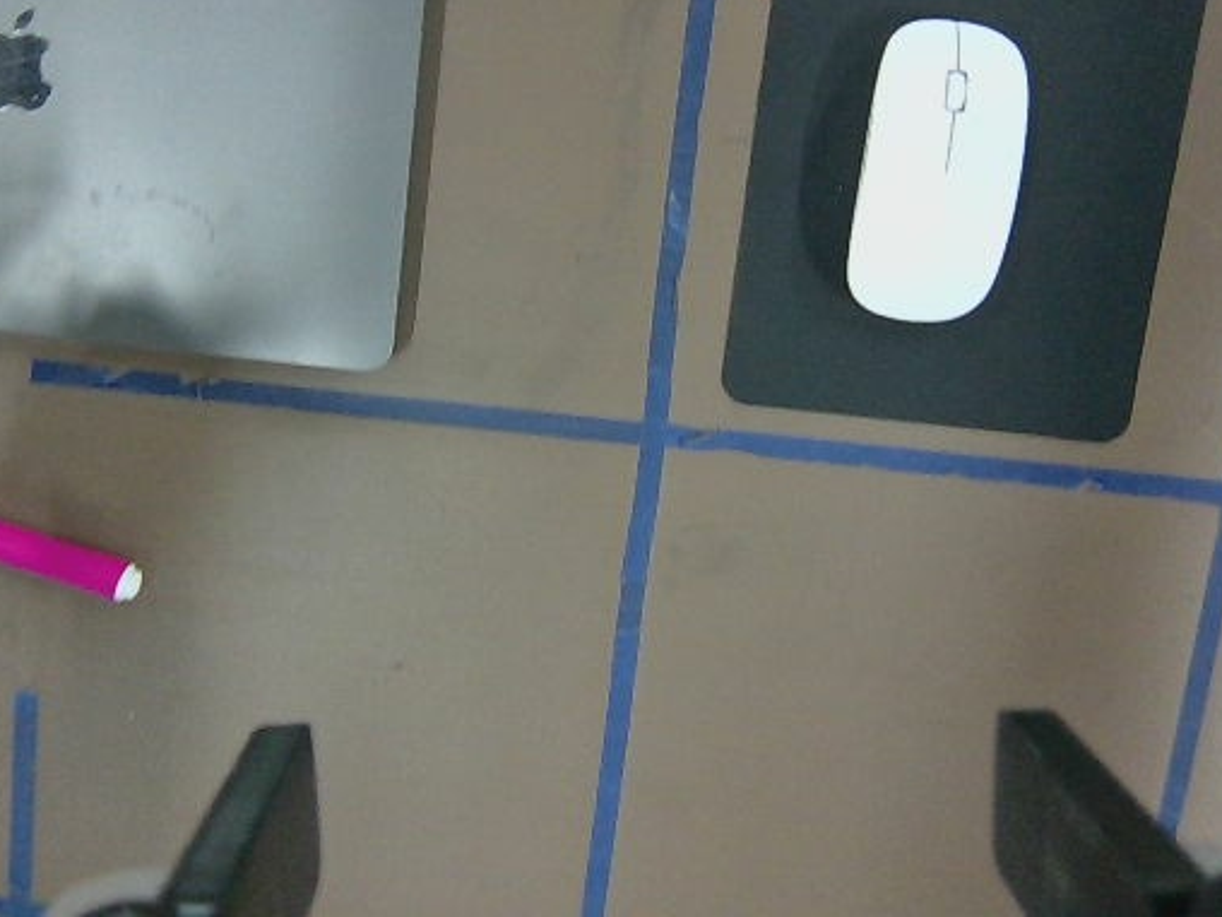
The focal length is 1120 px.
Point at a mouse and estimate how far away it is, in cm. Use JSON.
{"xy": [941, 164], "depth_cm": 41.0}
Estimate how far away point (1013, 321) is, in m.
0.444
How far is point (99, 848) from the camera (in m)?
0.477
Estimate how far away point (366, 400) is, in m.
0.448
